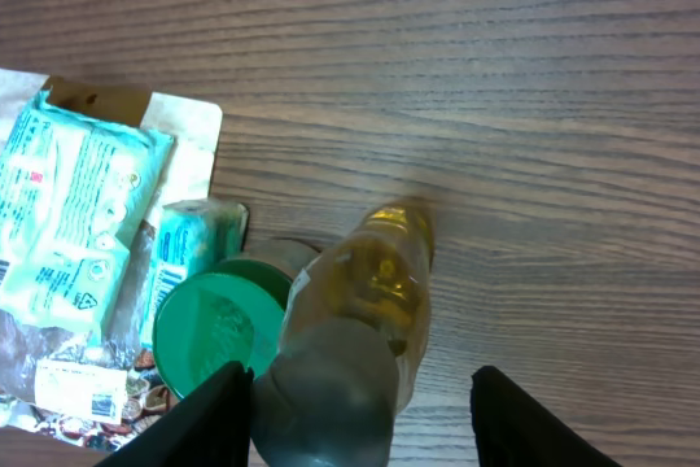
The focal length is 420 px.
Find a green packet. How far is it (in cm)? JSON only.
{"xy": [200, 235], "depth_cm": 20.5}
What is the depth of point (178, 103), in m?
0.246
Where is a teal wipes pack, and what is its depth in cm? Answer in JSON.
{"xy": [73, 179], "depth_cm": 22.3}
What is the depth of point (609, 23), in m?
0.210
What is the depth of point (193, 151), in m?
0.247
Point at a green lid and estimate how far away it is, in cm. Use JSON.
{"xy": [217, 326], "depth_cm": 17.3}
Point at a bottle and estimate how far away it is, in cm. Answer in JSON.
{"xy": [332, 391], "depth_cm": 8.0}
